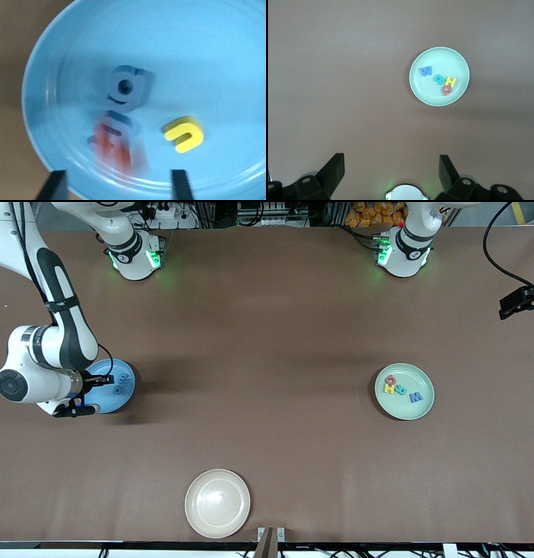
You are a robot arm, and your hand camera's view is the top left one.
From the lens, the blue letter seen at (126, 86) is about 0.23 m away.
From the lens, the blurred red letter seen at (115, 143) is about 0.24 m away.
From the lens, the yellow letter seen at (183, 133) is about 0.24 m away.
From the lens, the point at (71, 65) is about 0.21 m away.
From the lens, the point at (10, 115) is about 0.25 m away.
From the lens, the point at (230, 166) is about 0.25 m away.
